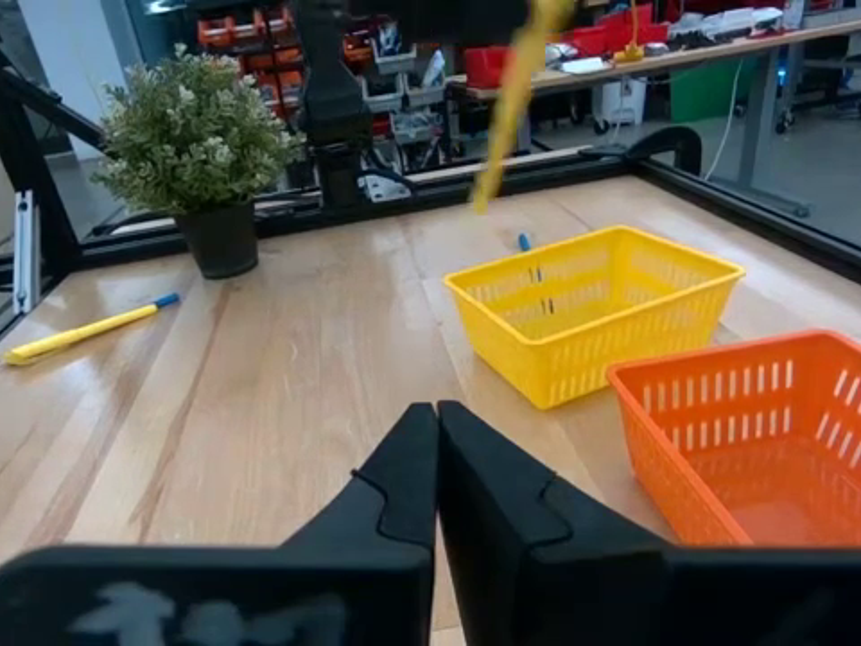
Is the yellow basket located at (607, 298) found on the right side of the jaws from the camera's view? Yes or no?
Yes
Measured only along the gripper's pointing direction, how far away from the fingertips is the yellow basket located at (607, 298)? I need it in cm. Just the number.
31.9
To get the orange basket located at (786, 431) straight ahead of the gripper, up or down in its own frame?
down
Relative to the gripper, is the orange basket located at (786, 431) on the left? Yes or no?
No
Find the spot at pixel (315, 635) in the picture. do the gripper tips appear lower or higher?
Higher
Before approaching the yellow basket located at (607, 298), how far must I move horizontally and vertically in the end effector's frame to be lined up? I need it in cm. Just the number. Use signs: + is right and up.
[16.3, -7.8]
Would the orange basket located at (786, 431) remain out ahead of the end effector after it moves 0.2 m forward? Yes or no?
No
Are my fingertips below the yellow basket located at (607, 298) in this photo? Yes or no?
Yes
